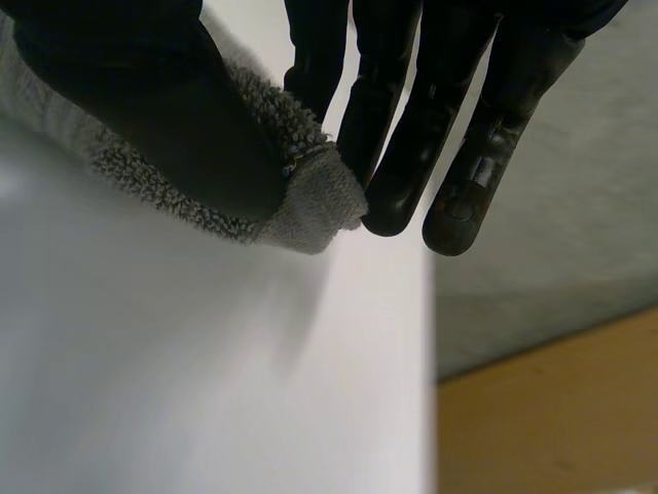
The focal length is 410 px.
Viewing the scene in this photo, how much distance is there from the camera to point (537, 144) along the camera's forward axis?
586 millimetres

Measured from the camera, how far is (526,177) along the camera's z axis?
0.62 metres
